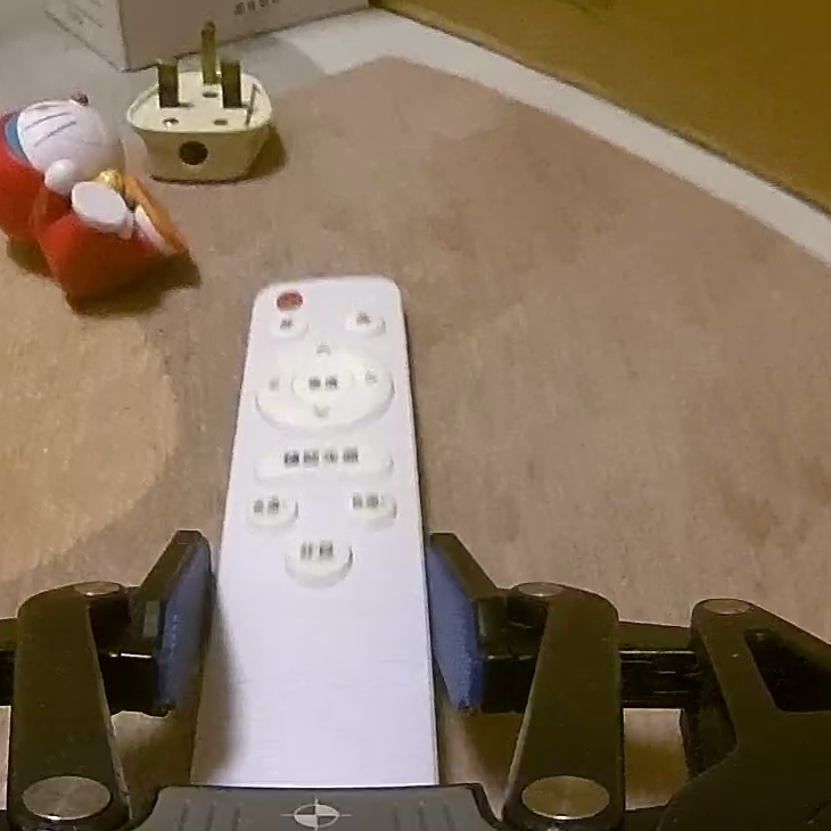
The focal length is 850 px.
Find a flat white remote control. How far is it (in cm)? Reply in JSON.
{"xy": [326, 471], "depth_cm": 15.3}
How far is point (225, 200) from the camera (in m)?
0.270
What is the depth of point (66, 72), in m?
0.351
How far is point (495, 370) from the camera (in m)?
0.213
